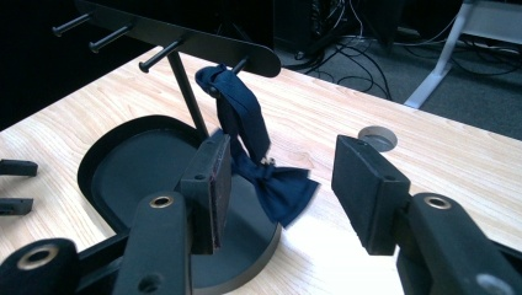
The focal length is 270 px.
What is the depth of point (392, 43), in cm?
139.1
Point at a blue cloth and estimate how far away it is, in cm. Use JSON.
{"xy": [285, 188], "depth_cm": 22.6}
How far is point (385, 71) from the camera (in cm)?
152.9
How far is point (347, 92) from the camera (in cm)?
43.2
